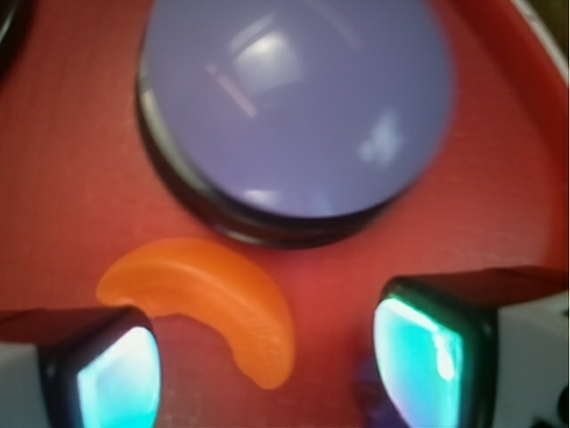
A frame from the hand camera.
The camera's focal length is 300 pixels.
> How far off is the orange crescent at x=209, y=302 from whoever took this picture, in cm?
It's 8.0cm away.
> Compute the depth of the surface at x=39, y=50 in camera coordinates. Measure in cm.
Estimated at 8.5cm.
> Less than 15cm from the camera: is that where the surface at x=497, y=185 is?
Yes
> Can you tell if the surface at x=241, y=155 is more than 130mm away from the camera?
No
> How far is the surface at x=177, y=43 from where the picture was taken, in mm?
That's 61mm.
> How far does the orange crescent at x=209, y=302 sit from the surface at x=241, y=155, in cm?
roughly 4.2cm
